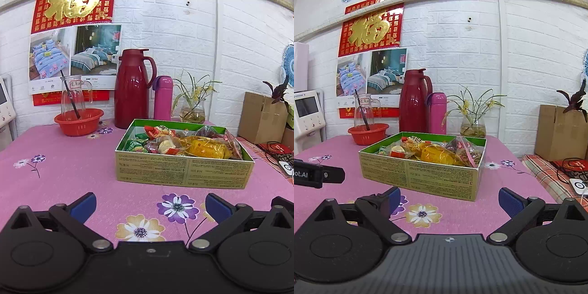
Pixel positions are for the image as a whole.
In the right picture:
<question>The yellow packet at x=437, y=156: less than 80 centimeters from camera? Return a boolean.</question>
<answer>True</answer>
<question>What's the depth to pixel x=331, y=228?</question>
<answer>5.3 centimeters</answer>
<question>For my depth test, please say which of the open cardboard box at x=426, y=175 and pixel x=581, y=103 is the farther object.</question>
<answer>Pixel x=581, y=103</answer>
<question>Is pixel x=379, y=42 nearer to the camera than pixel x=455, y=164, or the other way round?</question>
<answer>Pixel x=455, y=164</answer>
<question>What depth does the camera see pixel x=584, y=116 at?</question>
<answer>50.9 centimeters</answer>
